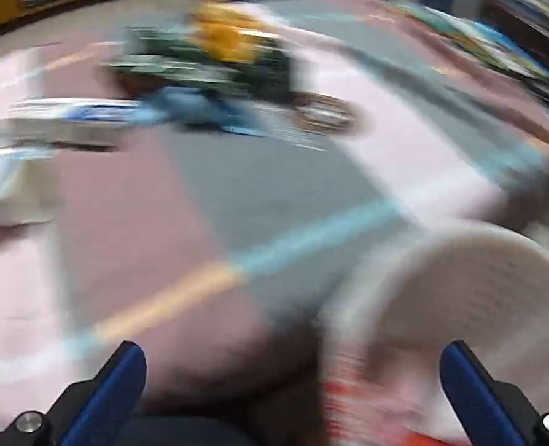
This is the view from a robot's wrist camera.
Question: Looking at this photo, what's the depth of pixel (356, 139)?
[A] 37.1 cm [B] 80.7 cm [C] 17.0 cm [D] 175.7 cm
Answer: [A]

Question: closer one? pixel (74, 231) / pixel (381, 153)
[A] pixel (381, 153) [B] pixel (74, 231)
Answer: [B]

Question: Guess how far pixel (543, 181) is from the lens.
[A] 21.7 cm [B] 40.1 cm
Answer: [B]

